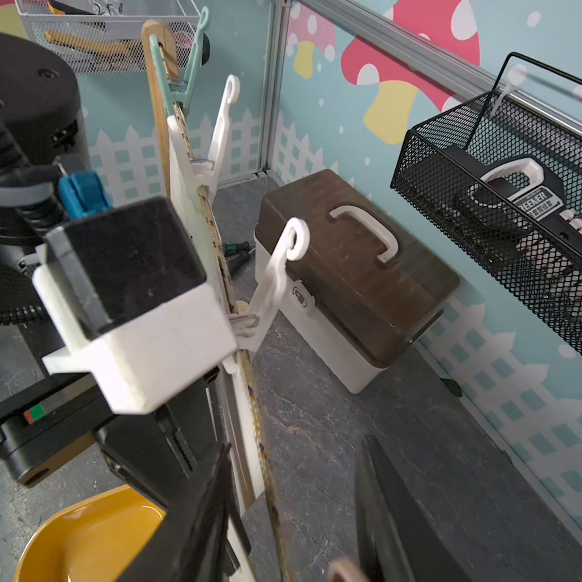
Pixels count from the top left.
### Right or left: which way to slide the gripper toward the brown-lidded toolbox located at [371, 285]? Tell me briefly.
right

### What forward distance along the gripper's pointing direction separates the fingertips from the brown-lidded toolbox? Tell me briefly.
35.7 centimetres from the fingertips.

